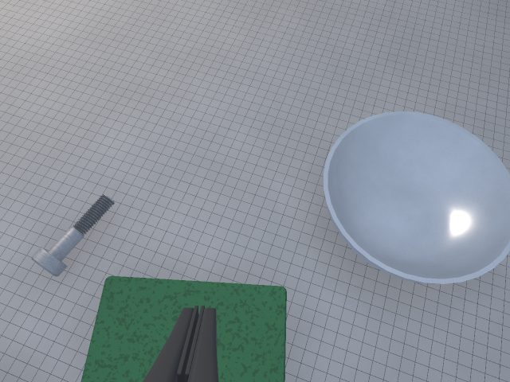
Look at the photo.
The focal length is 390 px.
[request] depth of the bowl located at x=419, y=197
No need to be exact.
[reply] 31 centimetres
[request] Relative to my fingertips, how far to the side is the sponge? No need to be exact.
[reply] left: 4 centimetres
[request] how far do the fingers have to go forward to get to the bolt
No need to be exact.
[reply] 13 centimetres
